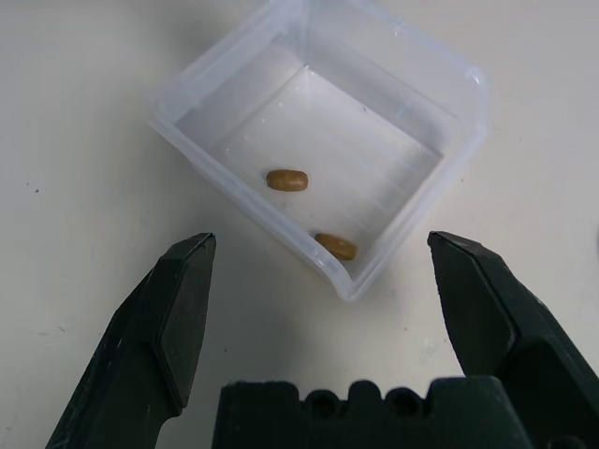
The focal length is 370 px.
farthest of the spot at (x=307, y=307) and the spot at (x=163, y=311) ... the spot at (x=307, y=307)
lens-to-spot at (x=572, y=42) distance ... 7.8 in
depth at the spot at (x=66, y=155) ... 7.4 in
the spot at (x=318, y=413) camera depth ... 2.5 in
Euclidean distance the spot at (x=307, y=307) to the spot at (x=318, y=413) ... 3.7 in
